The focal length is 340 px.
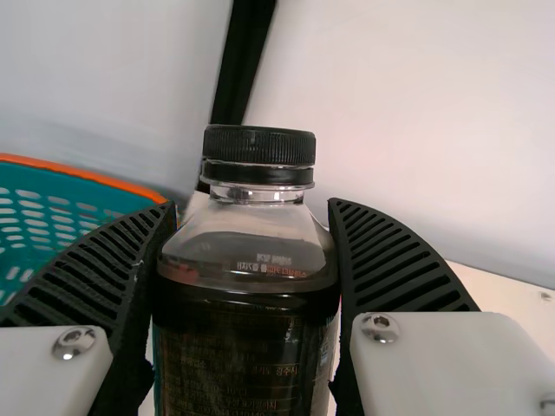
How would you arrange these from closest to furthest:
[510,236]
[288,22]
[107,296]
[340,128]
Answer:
[107,296]
[288,22]
[340,128]
[510,236]

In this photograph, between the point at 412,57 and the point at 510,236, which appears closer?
the point at 412,57

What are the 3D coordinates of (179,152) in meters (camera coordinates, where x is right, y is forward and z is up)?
(-0.150, 0.519, 0.076)

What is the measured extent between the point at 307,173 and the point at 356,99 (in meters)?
0.345

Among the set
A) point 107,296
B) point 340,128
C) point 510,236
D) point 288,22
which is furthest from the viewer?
point 510,236

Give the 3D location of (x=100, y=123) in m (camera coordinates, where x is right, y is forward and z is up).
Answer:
(-0.262, 0.495, 0.117)

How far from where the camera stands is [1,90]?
0.471m

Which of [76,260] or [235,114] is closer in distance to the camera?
[76,260]

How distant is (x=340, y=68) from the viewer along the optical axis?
39.8 cm

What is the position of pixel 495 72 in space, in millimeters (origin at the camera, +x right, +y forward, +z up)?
(250, 383, 149)

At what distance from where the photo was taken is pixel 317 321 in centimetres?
9.2

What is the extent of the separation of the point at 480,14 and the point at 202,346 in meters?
0.415

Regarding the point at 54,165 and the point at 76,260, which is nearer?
the point at 76,260

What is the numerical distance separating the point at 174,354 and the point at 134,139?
1.569 feet

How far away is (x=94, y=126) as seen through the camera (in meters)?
0.500

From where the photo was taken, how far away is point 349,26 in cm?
36.5

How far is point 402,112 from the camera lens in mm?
429

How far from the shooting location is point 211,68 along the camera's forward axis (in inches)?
16.04

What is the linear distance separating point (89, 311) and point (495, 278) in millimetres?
631

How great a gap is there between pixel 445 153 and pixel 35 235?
1.937ft

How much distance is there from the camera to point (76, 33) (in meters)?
0.399

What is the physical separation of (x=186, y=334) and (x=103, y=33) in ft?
1.397

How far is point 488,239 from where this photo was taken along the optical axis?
581 millimetres
